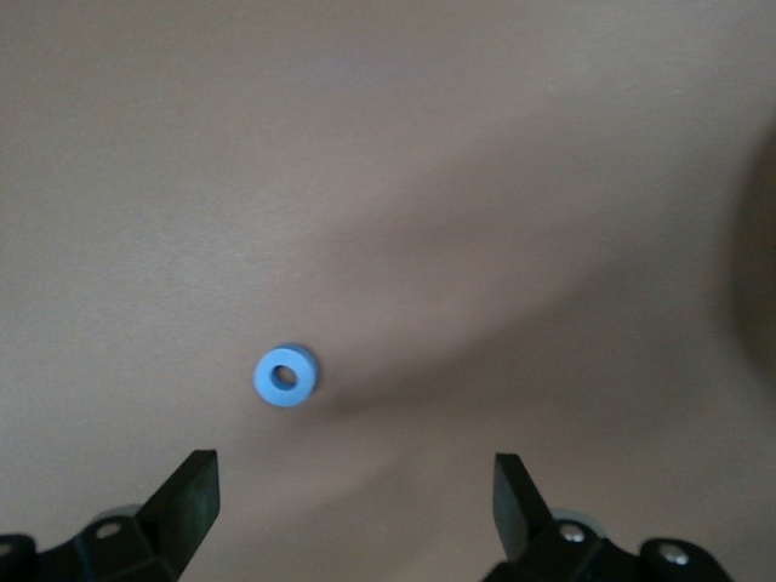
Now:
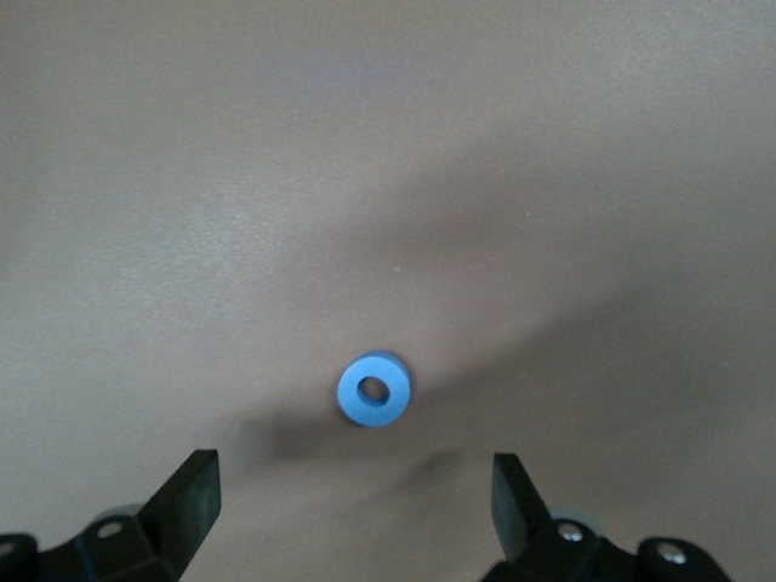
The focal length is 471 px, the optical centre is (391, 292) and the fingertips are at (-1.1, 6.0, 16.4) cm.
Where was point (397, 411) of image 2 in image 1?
[305, 393]
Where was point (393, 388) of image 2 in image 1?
[300, 374]
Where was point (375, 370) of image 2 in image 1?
[285, 359]
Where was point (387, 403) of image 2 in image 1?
[296, 387]
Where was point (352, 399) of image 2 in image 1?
[268, 385]
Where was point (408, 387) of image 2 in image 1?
[311, 372]
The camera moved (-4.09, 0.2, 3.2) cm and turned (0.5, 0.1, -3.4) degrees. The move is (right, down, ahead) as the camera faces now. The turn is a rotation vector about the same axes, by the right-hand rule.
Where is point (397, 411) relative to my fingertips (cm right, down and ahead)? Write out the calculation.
Match in image 1: (305, 393)
Lens distortion: small
Without the rotation = (305, 393) rotated by (-0.5, -0.1, 3.4) degrees = (298, 392)
Shift in x = 298 - 397 = -99 px
Pixels from centre = 298 - 391 = -93 px
Depth = (focal length * move right - pixels from centre * move ahead) / shift = (471 * (-4.09) - (-93) * 3.2) / (-99) = (-1926.39 - (-297.6)) / (-99) = -1628.79 / (-99) = 16.5 cm
Right of the camera = (x - centre x) * depth / focal length = (397 - 391) * 16.5 / 471 = 0.2 cm
Down from the camera = (y - centre y) * depth / focal length = (411 - 292) * 16.5 / 471 = 4.2 cm
From the fingertips = (right, down, depth) - fingertips = (0.2, 4.2, 16.5) - (-1.1, 6.0, 16.4) = (1.3, -1.8, 0.1) cm
Between the fingers? maybe
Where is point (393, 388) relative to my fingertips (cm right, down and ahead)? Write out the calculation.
Match in image 1: (300, 374)
Lens distortion: small
Without the rotation = (300, 374) rotated by (-0.5, -0.1, 3.4) degrees = (294, 373)
Shift in x = 294 - 393 = -99 px
Pixels from centre = 294 - 391 = -97 px
Depth = (focal length * move right - pixels from centre * move ahead) / shift = (471 * (-4.09) - (-97) * 3.2) / (-99) = (-1926.39 - (-310.4)) / (-99) = -1615.99 / (-99) = 16.3 cm
Right of the camera = (x - centre x) * depth / focal length = (393 - 391) * 16.3 / 471 = 0.1 cm
Down from the camera = (y - centre y) * depth / focal length = (388 - 292) * 16.3 / 471 = 3.3 cm
From the fingertips = (right, down, depth) - fingertips = (0.1, 3.3, 16.3) - (-1.1, 6.0, 16.4) = (1.2, -2.7, -0.1) cm
Between the fingers? no
